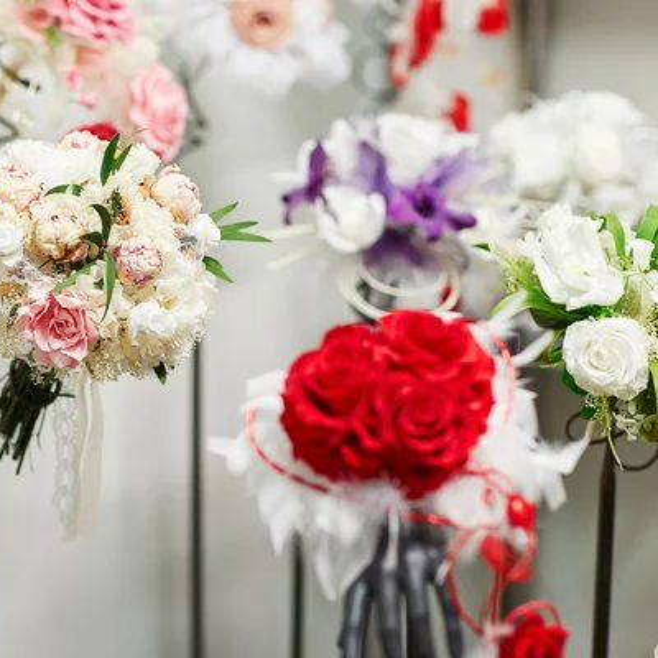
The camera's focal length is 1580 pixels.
**Am I right that the white lace ribbon located at (78, 458) is wider than 0.1m? Reply YES or NO.**
NO

**Sanity check: how long is the white lace ribbon located at (78, 458) really in m?**
0.15m

